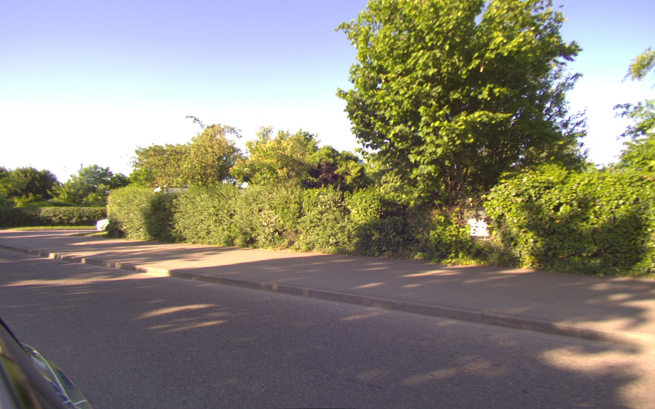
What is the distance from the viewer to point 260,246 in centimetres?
1057

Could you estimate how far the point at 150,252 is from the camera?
1001cm

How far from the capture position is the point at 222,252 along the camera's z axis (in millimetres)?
9689

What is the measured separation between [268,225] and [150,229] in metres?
6.42

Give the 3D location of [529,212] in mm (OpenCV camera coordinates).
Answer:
(4298, 182, 7059)

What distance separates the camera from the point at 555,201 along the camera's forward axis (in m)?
6.91

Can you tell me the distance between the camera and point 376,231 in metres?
9.41

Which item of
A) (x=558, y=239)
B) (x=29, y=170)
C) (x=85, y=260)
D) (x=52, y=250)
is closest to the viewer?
(x=558, y=239)

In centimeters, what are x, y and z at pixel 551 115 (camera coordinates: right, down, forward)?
(497, -187, 739)

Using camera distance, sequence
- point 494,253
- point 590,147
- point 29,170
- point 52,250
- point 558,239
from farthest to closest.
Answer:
point 29,170
point 52,250
point 590,147
point 494,253
point 558,239

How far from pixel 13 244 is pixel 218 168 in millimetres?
8814

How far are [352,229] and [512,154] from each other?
4.90m

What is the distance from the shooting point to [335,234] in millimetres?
9779

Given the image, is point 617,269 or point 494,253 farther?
point 494,253

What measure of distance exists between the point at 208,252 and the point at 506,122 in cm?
922

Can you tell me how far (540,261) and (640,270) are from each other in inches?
59.8

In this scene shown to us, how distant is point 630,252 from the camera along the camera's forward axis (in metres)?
6.34

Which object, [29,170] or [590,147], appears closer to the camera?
[590,147]

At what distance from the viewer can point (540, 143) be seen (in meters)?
9.08

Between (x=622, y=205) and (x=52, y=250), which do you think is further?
(x=52, y=250)

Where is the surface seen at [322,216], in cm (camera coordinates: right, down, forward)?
(1, 39, 1004)

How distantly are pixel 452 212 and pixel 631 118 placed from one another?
4.32 meters

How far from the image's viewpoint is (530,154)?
9.54 meters
